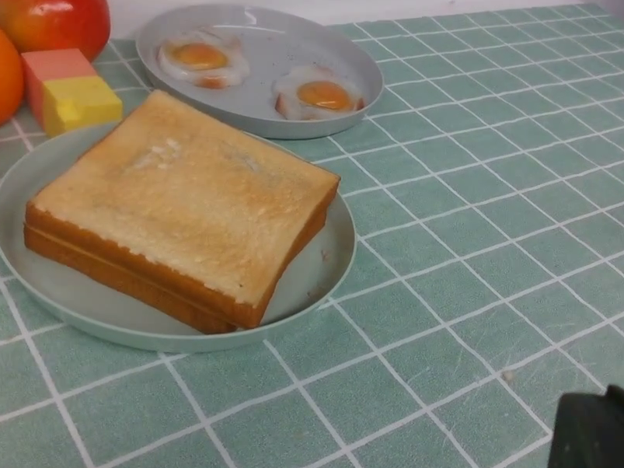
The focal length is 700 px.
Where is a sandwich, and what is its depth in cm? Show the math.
Pixel: (182, 212)
Edge pixels: (76, 161), (289, 263)
Size in pixels = √((289 − 76)² + (263 − 161)²) = 236 px
Physical size ≈ 11.1 cm
Depth = focal length × physical size ÷ size in pixels = 700 × 11.1 ÷ 236 = 32.9 cm
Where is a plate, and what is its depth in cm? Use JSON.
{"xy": [85, 304], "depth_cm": 33.4}
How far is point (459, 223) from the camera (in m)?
0.470
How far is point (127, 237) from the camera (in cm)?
31.8
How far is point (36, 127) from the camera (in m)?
0.444
